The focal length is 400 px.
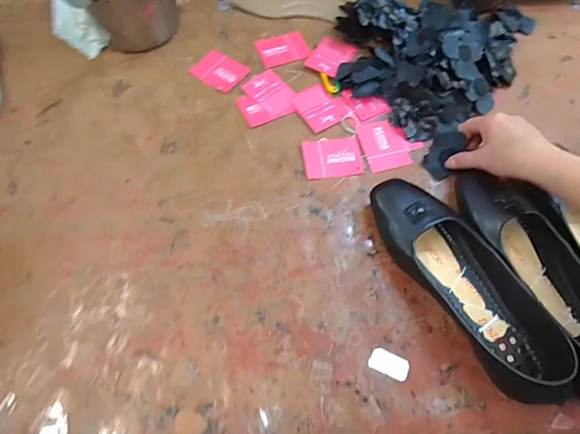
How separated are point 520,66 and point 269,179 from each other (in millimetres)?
402

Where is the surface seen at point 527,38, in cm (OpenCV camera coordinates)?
(35.3, -26.6, 59.5)

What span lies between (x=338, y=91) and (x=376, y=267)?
257 mm

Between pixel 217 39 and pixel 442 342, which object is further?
pixel 217 39

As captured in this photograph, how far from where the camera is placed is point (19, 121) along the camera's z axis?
55.9cm

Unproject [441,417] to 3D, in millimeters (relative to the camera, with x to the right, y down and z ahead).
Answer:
(149, 198, 395)

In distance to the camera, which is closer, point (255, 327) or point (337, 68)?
point (255, 327)

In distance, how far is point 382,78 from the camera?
21.67 inches

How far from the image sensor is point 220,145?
53.2 centimetres

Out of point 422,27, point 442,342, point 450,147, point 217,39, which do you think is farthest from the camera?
point 217,39

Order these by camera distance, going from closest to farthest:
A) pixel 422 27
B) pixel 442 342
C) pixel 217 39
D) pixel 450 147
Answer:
pixel 442 342 < pixel 450 147 < pixel 422 27 < pixel 217 39

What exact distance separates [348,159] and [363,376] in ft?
0.86

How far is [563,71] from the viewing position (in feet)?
1.85

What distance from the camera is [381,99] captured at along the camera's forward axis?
0.55 m

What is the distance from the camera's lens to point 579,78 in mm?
560

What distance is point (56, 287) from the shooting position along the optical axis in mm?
463

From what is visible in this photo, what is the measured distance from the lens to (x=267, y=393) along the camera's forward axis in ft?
1.33

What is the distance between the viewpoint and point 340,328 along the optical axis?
43.2cm

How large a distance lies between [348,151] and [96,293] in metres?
0.35

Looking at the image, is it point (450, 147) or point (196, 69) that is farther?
point (196, 69)

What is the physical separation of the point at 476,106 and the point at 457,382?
35.2 centimetres

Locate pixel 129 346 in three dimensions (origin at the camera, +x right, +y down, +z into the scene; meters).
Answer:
(-0.173, 0.140, 0.431)

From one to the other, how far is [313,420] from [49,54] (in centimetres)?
63.2
